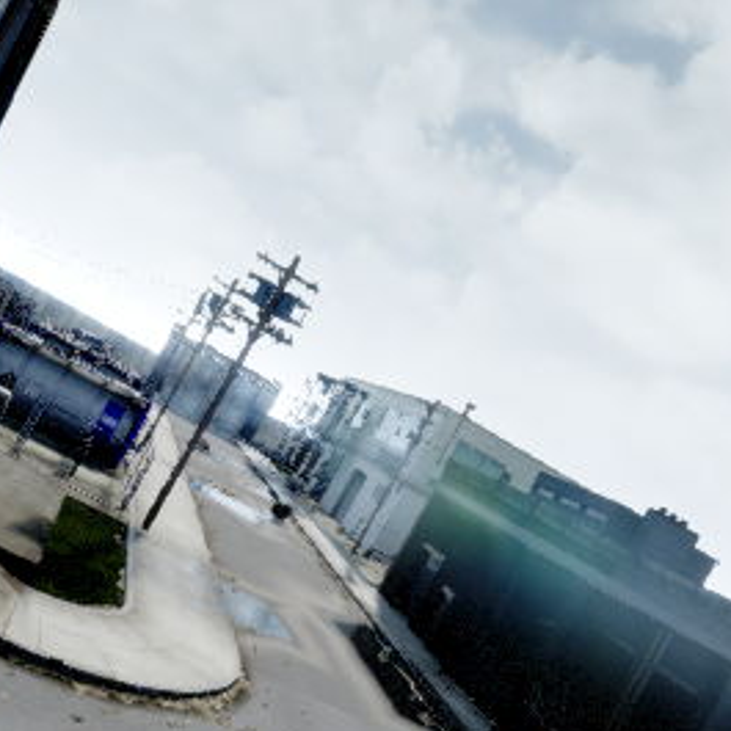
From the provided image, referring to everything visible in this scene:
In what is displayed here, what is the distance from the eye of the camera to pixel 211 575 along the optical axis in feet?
86.9

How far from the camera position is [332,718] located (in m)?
20.4

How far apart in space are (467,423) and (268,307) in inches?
1046

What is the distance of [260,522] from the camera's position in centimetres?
4335

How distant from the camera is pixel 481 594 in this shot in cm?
3281

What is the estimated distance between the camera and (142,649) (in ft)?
56.9

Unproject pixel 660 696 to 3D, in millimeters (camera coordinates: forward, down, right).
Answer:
(33846, 12877, 11302)

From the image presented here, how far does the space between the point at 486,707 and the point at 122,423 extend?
57.0 ft

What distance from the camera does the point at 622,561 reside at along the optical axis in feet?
109

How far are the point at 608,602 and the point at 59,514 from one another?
2015cm

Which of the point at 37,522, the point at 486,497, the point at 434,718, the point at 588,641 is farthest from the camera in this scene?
the point at 486,497

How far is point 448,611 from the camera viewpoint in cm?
3432

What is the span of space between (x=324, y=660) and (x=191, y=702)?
8847 mm

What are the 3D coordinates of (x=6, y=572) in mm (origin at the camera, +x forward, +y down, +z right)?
(17060, 4187, -7177)

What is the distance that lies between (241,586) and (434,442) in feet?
82.5

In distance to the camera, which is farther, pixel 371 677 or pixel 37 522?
pixel 371 677

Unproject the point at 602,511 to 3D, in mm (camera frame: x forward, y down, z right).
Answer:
(34991, 5913, 9281)

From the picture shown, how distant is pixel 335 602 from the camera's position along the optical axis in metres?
34.1

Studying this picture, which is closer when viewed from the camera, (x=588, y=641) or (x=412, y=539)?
(x=588, y=641)

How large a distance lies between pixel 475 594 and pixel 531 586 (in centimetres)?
209

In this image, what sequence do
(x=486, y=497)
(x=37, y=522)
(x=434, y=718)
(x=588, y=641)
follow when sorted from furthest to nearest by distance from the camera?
(x=486, y=497) > (x=588, y=641) > (x=434, y=718) > (x=37, y=522)

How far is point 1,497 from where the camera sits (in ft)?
66.6
